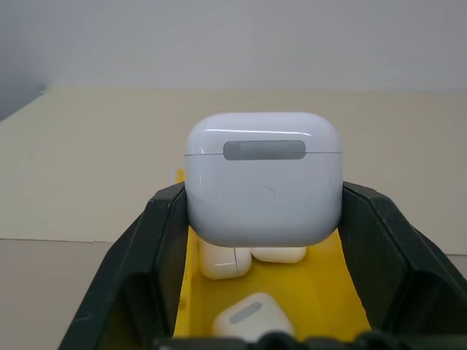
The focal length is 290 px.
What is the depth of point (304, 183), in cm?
8.4
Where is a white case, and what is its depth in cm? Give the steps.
Position in the image: (262, 179)
Edge pixels: (185, 180), (342, 180)
Size in pixels = 342 - 185 = 157 px
Physical size ≈ 4.8 cm
Distance from the camera = focal length * physical size / size in pixels = 290 * 4.8 / 157 = 8.9 cm
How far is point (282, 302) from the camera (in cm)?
21.0
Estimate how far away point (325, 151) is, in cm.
8.4
